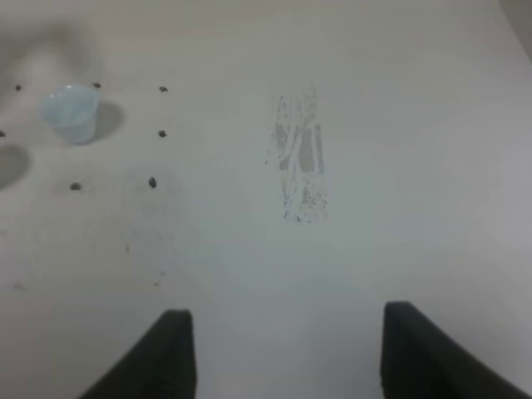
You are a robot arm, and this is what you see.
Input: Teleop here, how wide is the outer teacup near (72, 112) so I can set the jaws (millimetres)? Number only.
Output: 51
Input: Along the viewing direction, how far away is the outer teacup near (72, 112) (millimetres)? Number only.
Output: 500
